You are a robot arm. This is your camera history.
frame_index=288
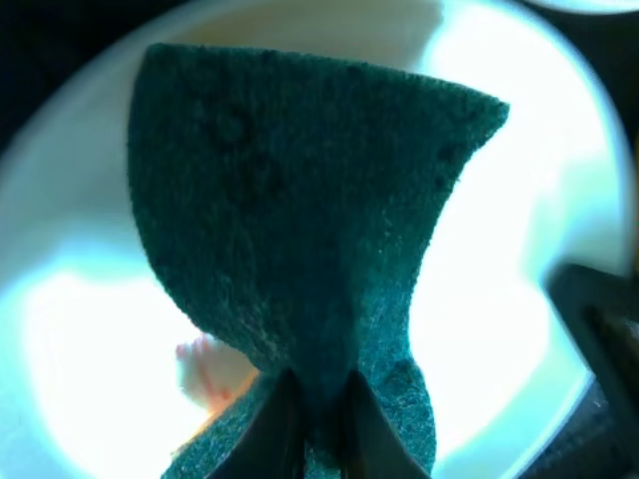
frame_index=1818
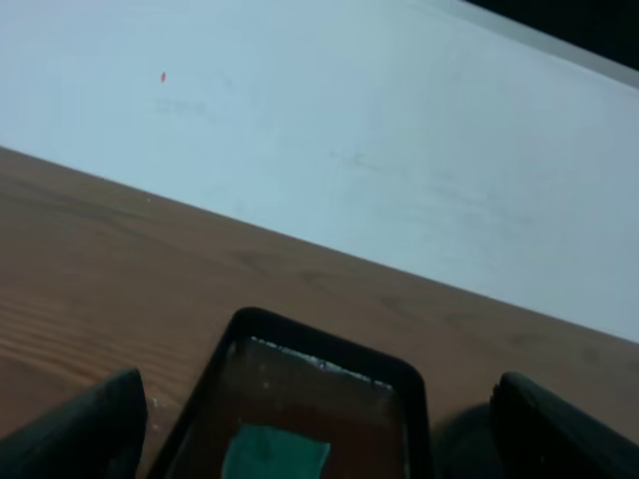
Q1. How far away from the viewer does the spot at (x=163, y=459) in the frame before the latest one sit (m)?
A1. 0.138m

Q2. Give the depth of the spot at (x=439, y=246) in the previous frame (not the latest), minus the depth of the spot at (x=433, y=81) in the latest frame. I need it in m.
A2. -0.391m

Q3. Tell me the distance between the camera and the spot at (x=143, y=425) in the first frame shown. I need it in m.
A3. 0.132m

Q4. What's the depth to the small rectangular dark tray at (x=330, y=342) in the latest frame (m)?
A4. 0.407m

